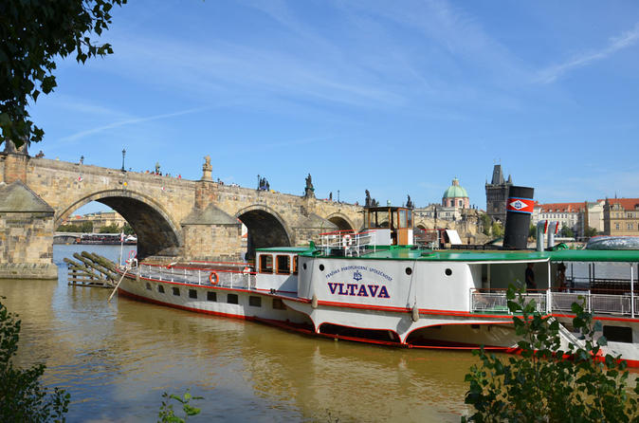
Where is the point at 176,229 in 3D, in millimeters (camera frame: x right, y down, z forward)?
(-11188, 1450, 38812)

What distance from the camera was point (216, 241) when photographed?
38906 millimetres

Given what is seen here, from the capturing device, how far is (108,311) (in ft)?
74.1

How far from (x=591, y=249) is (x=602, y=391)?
13221 millimetres

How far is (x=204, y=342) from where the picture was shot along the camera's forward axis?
16.5m

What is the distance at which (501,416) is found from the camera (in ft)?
13.1

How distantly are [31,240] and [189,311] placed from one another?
13.4 metres

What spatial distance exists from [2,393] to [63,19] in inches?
176

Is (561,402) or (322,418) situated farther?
(322,418)

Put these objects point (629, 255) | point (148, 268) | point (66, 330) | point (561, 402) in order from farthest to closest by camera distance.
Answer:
point (148, 268) → point (66, 330) → point (629, 255) → point (561, 402)

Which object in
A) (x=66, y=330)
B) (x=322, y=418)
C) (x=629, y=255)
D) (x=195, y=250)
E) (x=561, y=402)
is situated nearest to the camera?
(x=561, y=402)

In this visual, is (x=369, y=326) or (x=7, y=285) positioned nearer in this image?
(x=369, y=326)

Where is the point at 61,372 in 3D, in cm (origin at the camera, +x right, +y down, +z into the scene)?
(-665, 413, 1273)

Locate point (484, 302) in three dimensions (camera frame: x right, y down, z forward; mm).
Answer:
(4575, 2504, 13688)

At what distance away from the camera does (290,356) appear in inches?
577

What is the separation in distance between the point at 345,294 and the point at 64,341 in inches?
367

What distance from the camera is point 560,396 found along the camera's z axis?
4156 mm

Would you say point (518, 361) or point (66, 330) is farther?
point (66, 330)

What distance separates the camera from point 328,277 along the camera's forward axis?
15.7m

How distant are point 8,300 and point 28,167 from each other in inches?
385

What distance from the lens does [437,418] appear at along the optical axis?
9922 millimetres

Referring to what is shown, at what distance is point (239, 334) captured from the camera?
57.8ft

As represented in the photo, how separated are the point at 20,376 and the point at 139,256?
37.5 meters
